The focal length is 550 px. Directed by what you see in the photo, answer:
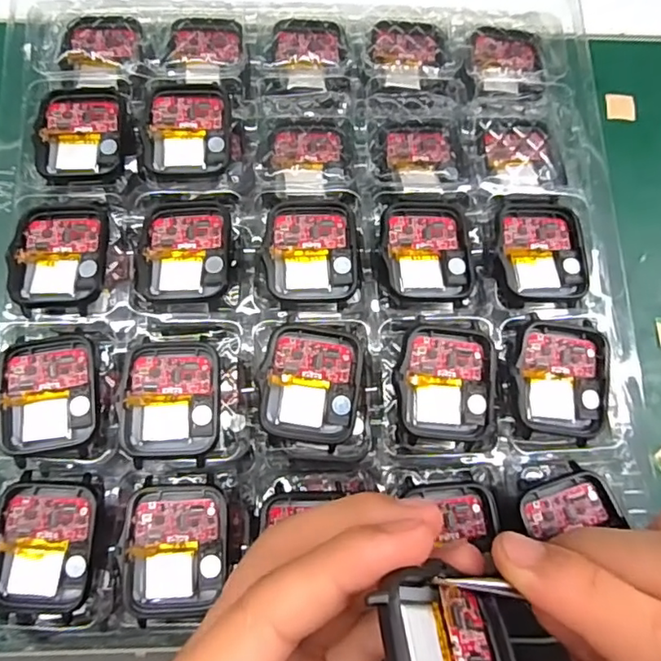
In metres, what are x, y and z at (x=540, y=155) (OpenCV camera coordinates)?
(0.095, -0.081, 0.252)

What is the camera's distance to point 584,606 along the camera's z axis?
5.74 inches

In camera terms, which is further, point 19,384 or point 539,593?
point 19,384

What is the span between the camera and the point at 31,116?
225 millimetres

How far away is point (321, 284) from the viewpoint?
22.6cm

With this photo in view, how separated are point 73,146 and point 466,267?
0.581 feet

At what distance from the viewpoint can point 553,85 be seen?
258 mm

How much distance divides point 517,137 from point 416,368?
0.393 ft

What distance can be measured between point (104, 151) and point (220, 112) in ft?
0.174

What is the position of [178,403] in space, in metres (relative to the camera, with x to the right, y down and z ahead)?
(-0.059, 0.028, 0.210)

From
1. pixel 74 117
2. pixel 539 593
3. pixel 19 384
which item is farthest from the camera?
pixel 74 117

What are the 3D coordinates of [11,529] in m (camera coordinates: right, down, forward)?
(-0.117, 0.072, 0.198)

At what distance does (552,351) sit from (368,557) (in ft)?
0.407

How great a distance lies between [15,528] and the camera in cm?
19.8

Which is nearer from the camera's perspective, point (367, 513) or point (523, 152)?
point (367, 513)

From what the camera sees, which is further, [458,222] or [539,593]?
[458,222]

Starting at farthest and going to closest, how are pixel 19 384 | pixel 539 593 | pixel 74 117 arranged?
pixel 74 117
pixel 19 384
pixel 539 593

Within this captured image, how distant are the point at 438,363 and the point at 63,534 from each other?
15.4cm

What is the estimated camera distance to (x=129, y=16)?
0.798 ft

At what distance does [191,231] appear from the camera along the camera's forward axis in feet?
0.736

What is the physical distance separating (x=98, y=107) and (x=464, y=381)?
0.196m

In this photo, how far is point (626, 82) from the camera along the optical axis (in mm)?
306

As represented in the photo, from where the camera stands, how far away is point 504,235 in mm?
239
